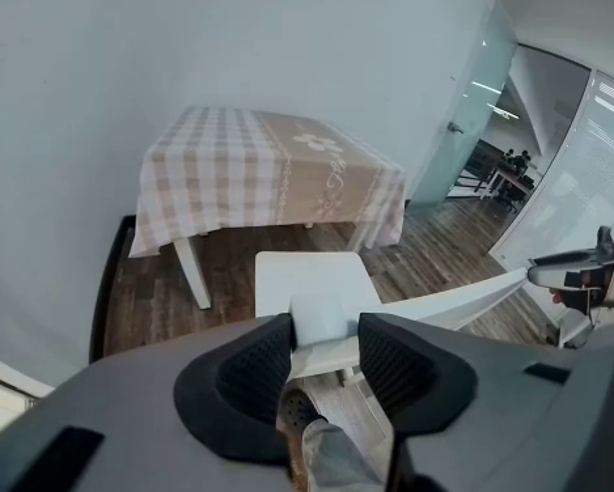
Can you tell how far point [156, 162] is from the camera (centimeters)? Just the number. 35.9
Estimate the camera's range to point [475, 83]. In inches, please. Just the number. 39.8
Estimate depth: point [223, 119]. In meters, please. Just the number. 0.612
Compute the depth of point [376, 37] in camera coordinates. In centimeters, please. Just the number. 71.6
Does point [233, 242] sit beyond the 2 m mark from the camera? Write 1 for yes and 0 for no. 0
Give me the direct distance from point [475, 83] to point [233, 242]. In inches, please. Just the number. 94.1
